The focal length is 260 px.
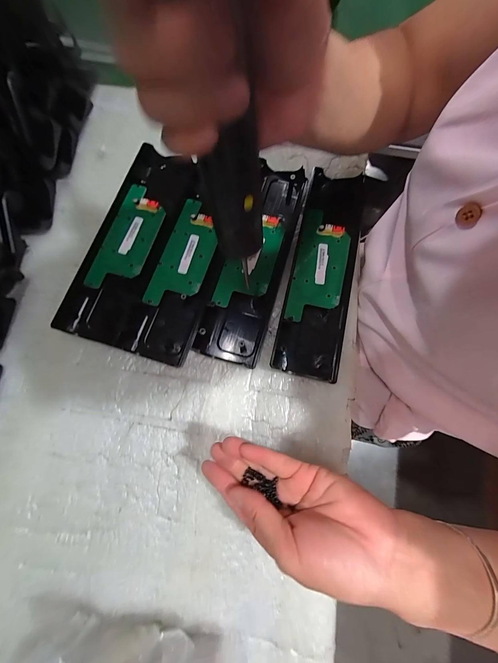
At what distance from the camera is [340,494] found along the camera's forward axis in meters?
0.183

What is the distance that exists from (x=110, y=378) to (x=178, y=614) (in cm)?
21.3

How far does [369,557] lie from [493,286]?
167 millimetres

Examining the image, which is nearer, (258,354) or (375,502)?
(375,502)

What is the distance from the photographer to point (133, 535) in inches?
9.15

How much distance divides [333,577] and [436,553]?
68 mm

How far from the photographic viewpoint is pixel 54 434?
25.5cm

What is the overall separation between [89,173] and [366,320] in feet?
1.270

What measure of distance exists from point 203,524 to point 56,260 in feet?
1.060

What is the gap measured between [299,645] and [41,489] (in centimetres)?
26.1

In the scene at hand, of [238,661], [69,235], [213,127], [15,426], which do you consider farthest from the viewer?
[69,235]

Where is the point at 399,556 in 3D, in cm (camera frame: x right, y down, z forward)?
(9.1, 13.6, 15.8)

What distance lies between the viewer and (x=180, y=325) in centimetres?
28.0

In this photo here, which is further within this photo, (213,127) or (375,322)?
(375,322)

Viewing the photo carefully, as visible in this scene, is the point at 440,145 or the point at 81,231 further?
the point at 81,231

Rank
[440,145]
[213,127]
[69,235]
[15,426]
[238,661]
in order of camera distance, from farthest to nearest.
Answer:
[69,235] → [15,426] → [238,661] → [440,145] → [213,127]

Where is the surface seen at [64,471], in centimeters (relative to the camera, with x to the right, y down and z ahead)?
(-17.5, 13.2, 24.8)

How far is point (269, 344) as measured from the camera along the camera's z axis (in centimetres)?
28.2

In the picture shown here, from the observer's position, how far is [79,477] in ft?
0.809

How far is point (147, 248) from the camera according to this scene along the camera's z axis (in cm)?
29.3

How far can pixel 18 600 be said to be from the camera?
0.222 meters

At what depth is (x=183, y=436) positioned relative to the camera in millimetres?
256

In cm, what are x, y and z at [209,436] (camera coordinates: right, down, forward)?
(-3.9, 10.3, 25.4)
